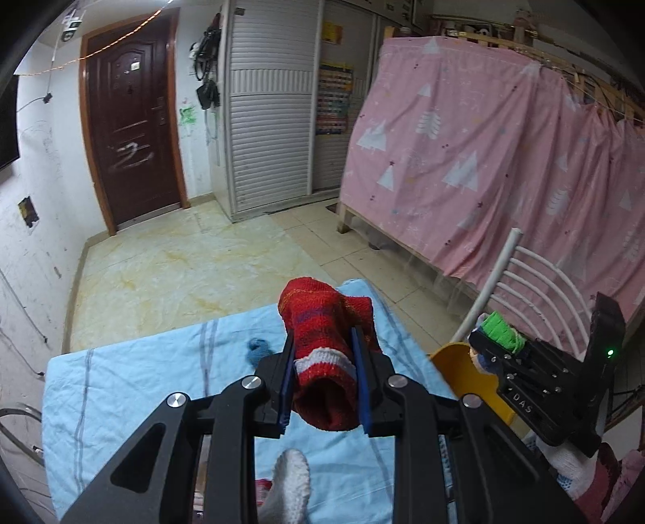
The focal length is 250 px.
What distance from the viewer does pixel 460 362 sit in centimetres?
46.5

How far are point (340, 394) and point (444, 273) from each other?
1.298m

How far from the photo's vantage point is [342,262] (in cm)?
165.1

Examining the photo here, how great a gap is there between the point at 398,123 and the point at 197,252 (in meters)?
1.587

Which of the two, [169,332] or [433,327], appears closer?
[169,332]

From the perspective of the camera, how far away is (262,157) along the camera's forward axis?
173.3 centimetres

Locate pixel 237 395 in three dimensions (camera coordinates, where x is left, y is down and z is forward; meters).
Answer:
(0.027, 0.038, 0.068)

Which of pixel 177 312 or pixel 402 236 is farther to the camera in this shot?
pixel 402 236

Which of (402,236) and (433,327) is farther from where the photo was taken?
(402,236)

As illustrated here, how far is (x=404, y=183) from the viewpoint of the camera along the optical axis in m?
1.308

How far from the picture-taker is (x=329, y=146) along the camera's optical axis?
205.7 centimetres

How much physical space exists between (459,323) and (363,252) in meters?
0.831

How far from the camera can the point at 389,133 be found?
4.165 feet

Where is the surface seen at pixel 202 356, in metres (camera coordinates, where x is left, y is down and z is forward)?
(0.153, 0.103, 0.275)

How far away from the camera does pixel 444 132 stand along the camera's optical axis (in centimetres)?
104.8

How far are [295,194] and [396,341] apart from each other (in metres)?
2.031

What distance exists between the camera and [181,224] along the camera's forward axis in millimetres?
1891

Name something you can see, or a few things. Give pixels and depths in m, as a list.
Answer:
- table (141, 383): 0.228 m
- red knitted sock (327, 323): 0.103 m
